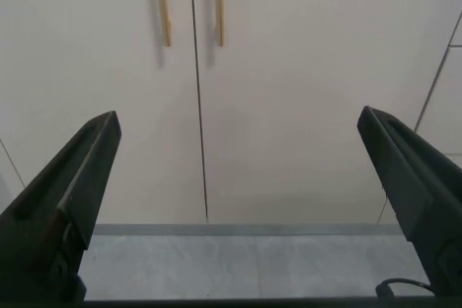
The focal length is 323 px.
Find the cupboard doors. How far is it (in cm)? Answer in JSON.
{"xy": [317, 101], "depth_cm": 51.5}
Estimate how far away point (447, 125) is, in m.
0.540
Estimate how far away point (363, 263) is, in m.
0.711
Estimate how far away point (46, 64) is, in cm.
48.1
